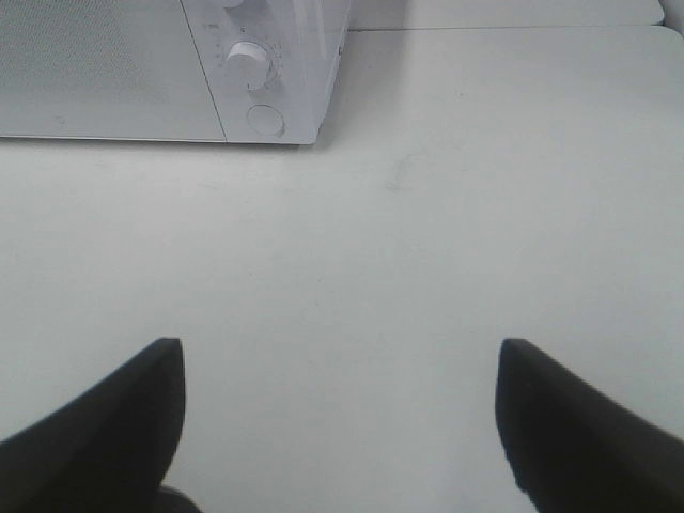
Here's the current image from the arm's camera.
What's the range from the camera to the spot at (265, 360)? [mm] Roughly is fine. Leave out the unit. 393
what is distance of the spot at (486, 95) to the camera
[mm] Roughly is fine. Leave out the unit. 587
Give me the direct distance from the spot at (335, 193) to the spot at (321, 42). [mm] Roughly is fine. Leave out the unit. 150
